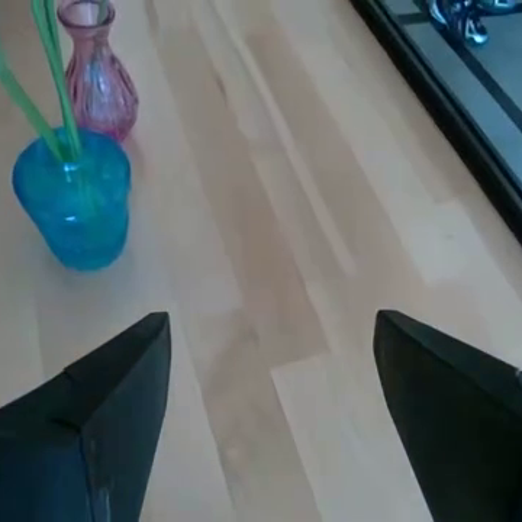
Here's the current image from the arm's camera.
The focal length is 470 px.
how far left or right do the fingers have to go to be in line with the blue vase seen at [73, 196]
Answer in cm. 9.8 cm to the left
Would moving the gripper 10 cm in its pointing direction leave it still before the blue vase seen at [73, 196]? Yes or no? Yes
